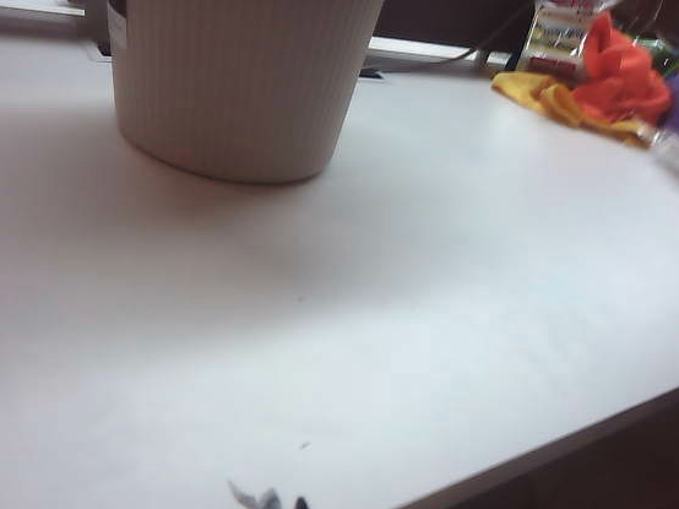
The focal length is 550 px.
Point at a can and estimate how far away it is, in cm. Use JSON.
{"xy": [235, 86], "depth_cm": 39.1}
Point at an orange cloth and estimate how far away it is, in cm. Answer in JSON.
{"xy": [619, 76], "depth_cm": 84.7}
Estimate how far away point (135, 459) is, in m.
0.236
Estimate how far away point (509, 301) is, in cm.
40.5
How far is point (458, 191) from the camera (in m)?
0.537
